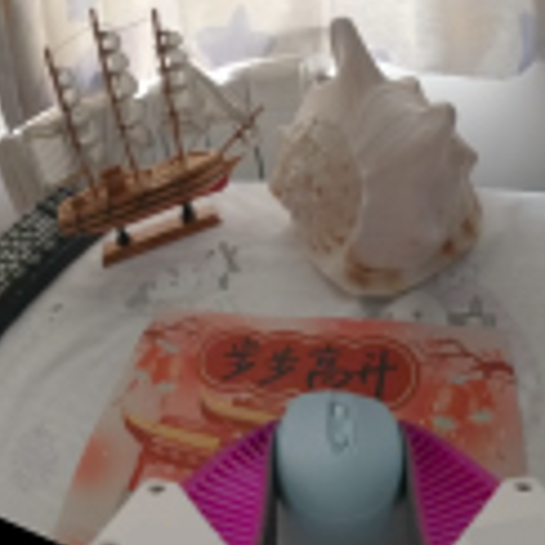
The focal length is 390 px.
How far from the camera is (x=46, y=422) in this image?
0.766 ft

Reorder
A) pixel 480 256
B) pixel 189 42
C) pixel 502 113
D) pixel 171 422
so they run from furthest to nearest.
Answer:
pixel 502 113 > pixel 189 42 > pixel 480 256 > pixel 171 422

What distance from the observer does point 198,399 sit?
23.4 cm

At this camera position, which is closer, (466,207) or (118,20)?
(466,207)

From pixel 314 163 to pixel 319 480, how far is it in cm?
22.5

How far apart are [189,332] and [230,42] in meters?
0.447

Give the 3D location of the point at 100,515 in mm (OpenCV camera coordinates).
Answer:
(-109, 139, 177)

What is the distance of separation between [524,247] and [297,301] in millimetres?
206

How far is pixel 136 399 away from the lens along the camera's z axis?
0.241m

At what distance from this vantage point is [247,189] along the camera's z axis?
44.3 cm

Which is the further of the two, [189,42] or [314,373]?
[189,42]

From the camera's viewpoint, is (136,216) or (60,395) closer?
(60,395)

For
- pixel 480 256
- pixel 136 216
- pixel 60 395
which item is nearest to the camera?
pixel 60 395

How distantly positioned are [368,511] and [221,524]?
0.051 m

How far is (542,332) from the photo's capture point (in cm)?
22.2

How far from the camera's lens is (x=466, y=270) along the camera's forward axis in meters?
0.285

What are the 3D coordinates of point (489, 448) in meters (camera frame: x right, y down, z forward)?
(0.113, 0.097, 0.173)

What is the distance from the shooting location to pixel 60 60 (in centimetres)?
57.8

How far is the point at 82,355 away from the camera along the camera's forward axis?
0.917 ft

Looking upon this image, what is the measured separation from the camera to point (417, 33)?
406mm

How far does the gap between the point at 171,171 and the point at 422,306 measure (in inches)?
9.63

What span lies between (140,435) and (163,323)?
3.75 inches

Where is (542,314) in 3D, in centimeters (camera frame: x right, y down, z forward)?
(19.3, 3.1, 23.3)
